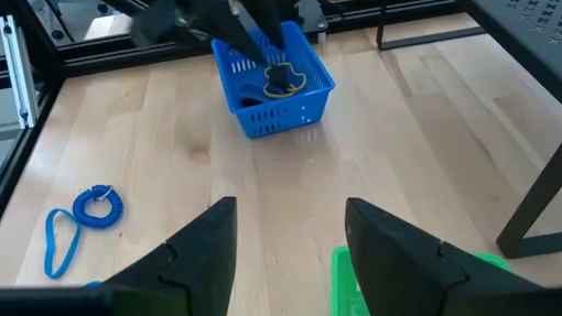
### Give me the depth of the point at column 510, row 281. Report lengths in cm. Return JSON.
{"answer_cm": 6.5}

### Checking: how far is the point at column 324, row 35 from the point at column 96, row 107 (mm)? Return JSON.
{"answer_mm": 342}

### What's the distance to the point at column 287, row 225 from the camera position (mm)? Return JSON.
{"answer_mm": 340}

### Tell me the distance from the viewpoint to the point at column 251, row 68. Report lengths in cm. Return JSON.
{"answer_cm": 49.2}

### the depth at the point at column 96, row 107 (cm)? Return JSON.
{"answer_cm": 48.4}

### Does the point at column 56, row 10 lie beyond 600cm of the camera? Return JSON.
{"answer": false}

